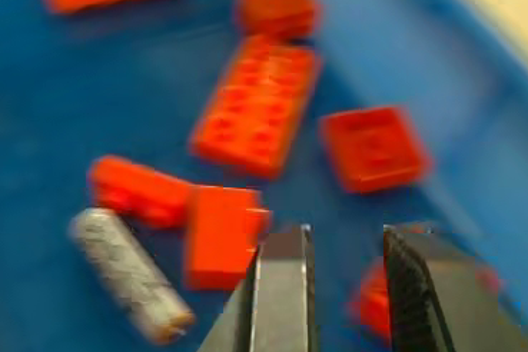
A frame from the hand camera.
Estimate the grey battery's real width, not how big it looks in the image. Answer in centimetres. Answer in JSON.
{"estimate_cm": 1.7}
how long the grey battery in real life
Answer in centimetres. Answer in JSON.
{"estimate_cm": 5.0}
